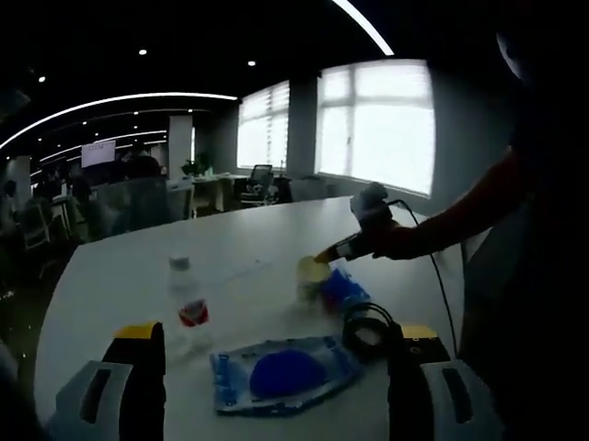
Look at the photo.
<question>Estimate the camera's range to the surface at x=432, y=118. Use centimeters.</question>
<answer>126.7 cm</answer>
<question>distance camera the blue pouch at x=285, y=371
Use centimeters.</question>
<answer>24.3 cm</answer>
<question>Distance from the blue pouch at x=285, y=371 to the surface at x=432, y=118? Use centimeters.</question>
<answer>222.6 cm</answer>
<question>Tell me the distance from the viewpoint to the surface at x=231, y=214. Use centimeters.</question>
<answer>97.3 cm</answer>
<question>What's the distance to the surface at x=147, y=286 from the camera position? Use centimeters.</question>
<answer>41.5 cm</answer>
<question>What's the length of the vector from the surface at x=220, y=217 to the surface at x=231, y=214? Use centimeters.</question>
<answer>6.2 cm</answer>
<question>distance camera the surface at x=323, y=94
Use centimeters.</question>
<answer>222.5 cm</answer>
